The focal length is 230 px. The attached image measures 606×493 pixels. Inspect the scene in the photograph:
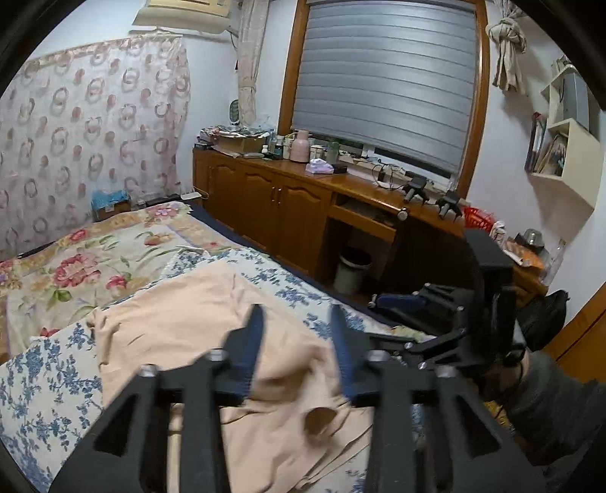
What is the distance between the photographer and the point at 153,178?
1669mm

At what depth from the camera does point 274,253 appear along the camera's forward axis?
1.720 metres

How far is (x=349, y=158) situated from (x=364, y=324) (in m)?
1.399

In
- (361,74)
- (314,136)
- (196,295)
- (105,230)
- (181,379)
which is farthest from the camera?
(314,136)

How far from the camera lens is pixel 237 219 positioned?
1843 millimetres

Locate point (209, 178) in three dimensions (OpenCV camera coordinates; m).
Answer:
(-0.822, -0.610, 1.899)

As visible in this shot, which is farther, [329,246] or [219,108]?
[219,108]

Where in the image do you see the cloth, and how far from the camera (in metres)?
(181, 322), 0.300 metres

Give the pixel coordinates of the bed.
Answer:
(45,387)

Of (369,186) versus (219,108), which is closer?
(369,186)

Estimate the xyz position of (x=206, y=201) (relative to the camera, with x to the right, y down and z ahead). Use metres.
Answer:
(-0.899, -0.428, 2.038)

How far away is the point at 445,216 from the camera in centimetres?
110.5

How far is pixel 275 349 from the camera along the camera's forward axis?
29.3 centimetres

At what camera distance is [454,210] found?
1081 millimetres

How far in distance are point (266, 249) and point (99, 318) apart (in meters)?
1.508

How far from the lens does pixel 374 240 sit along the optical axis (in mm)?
1432

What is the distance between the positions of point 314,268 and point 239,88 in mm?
1751

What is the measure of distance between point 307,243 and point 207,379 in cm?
143.1

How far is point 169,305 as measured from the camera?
31.9 centimetres
